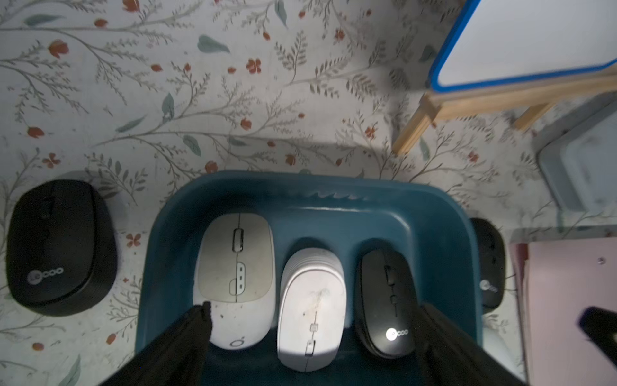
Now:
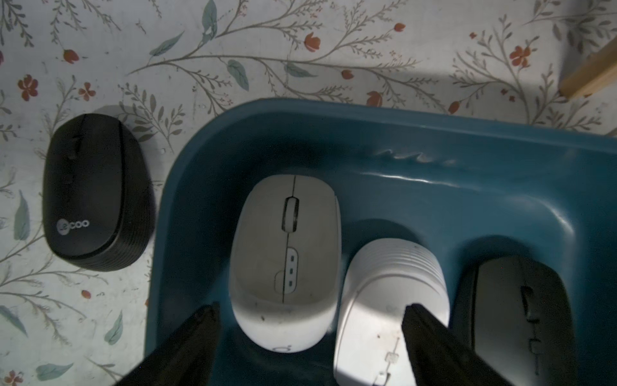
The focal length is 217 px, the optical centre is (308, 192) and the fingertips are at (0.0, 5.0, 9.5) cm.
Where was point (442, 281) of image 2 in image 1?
[340, 270]
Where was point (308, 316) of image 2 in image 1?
[255, 308]
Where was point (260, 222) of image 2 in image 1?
[216, 248]
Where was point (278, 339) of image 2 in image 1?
[234, 331]
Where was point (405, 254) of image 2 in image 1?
[316, 256]
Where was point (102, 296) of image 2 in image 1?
[58, 344]
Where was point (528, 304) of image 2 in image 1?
[388, 275]
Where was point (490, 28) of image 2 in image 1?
[352, 117]
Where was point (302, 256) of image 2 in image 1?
[248, 266]
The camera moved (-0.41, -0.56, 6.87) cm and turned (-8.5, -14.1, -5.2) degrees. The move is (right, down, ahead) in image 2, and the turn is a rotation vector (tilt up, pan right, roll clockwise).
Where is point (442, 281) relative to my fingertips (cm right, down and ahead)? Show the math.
Match in image 1: (340, 270)
Lens distortion: small
Corrected for the turn = (340, 270) rotated by (8.5, 14.1, 5.2) degrees = (389, 244)
Parallax in x = 389 - 442 = -53 px
Pixels from centre = 389 - 308 = 81 px
Depth = (focal length * move right - pixels from centre * move ahead) / parallax = (217 * (-0.41) - 81 * 6.87) / (-53) = (-88.97 - 556.47) / (-53) = -645.44 / (-53) = 12.2 cm
Right of the camera ≈ 7.5 cm
Down from the camera ≈ 4.7 cm
From the fingertips = (right, down, depth) - fingertips = (7.5, 4.7, 12.2) - (0.0, 5.0, 9.5) = (7.5, -0.3, 2.7) cm
Between the fingers? no
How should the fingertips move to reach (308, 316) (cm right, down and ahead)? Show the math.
Match in image 1: (255, 308)
Lens distortion: small
Corrected for the turn = (255, 308) rotated by (8.5, 14.1, 5.2) degrees = (303, 264)
Parallax in y = 264 - 316 = -52 px
Pixels from centre = 264 - 192 = 72 px
Depth = (focal length * move down - pixels from centre * move ahead) / parallax = (217 * (-0.56) - 72 * 6.87) / (-52) = (-121.52 - 494.64) / (-52) = -616.16 / (-52) = 11.8 cm
Right of the camera ≈ 0.0 cm
Down from the camera ≈ 6.3 cm
From the fingertips = (right, down, depth) - fingertips = (0.0, 6.3, 11.8) - (0.0, 5.0, 9.5) = (0.0, 1.3, 2.3) cm
Between the fingers? no
